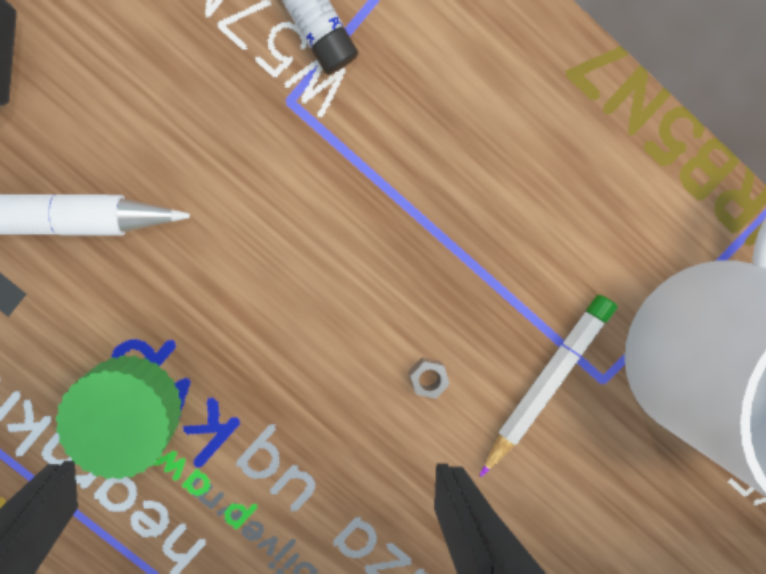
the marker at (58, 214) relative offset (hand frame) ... 0.097m to the left, 0.040m up and 0.160m forward
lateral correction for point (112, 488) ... left
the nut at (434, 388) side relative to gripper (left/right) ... right
